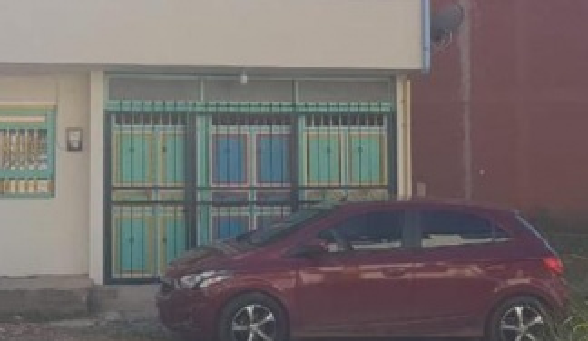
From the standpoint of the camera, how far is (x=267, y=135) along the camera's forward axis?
1488cm

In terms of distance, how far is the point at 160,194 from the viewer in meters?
14.6

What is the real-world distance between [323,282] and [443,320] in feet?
4.07

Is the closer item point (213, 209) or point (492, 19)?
point (213, 209)

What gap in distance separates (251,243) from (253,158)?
3897mm

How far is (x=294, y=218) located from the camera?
11.4 meters

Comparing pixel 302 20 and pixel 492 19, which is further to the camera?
pixel 492 19

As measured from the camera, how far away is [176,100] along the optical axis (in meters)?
14.6

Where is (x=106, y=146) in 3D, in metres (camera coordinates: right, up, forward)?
(-2.37, 0.31, 14.33)

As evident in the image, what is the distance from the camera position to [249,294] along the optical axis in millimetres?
10554

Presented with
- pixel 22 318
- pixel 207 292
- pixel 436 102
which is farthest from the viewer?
pixel 436 102

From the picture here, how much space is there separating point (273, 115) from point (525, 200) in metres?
7.81

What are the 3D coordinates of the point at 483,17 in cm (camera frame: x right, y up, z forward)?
(350, 283, 2110)

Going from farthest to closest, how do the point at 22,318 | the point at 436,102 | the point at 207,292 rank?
the point at 436,102, the point at 22,318, the point at 207,292

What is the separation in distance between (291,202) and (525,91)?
781 cm

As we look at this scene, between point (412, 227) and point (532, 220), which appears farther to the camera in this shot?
point (532, 220)

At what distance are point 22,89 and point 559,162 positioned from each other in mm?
10787

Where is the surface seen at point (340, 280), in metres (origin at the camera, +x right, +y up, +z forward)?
(0.43, -1.02, 10.71)

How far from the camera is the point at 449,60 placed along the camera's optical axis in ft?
68.7

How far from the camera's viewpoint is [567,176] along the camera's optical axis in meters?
21.2

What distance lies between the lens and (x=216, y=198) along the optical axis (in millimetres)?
14687

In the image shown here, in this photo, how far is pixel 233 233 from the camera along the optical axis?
14752 millimetres

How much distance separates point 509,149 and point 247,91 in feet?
25.6
